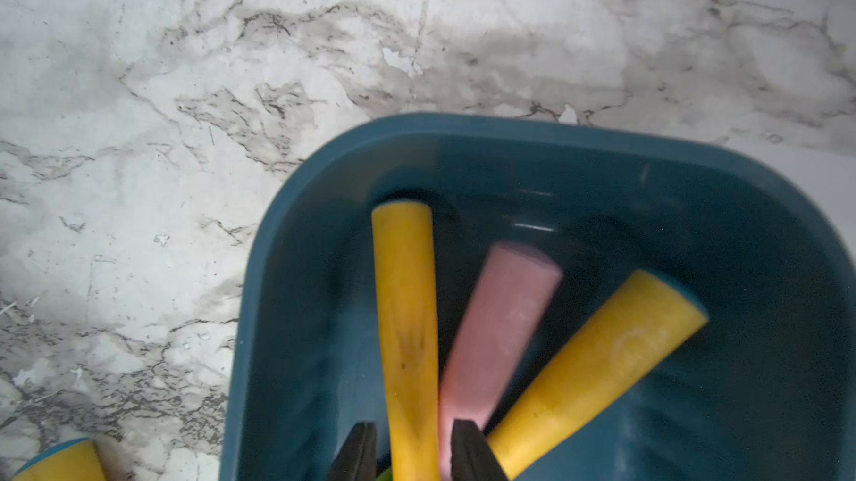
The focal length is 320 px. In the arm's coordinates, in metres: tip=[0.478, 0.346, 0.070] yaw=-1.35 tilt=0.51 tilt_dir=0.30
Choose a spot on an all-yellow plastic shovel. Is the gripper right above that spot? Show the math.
All-yellow plastic shovel: pixel (405, 324)
Going straight down, the gripper lands at: (409, 411)
Gap right in the image ≈ -0.001 m
Gap up in the image ≈ 0.030 m
Image right, in the arm's axes = (cos(yaw), sin(yaw)) = (cos(-1.35), sin(-1.35)) = (0.219, -0.976)
Image up, in the arm's axes = (-sin(yaw), cos(yaw)) = (0.976, 0.219)
Move = gap right × image right + gap up × image up = -0.001 × (0.219, -0.976) + 0.030 × (0.976, 0.219) = (0.029, 0.008) m
Goal = tip + move = (0.478, 0.346) + (0.029, 0.008) = (0.507, 0.354) m
Length of the move = √(0.029² + 0.008²) = 0.030 m
Lined up (within 0.02 m)? 0.030 ≥ 0.02, so no
